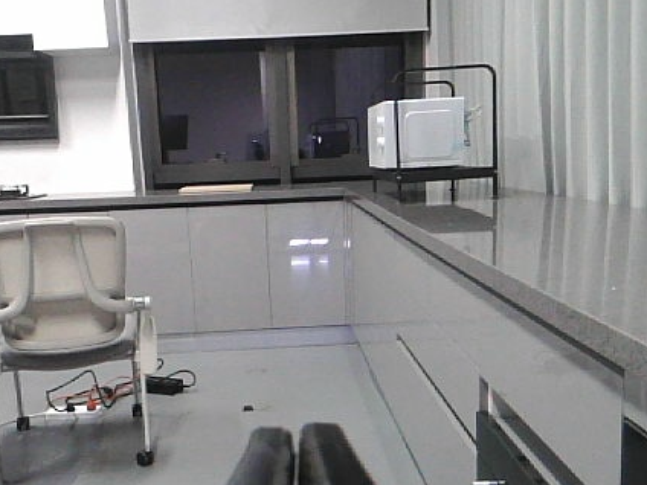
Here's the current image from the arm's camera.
how wide the white microwave at pixel (421, 127) is?
Options: 0.12 metres | 0.44 metres | 0.23 metres | 0.84 metres
0.23 metres
Please, the length of the white microwave at pixel (421, 127)?
Options: 0.37 metres | 0.78 metres | 1.64 metres | 3.46 metres
0.37 metres
If I'm looking through this camera, how far away is the white microwave at pixel (421, 127)?
Options: 1.82 metres | 2.66 metres
2.66 metres
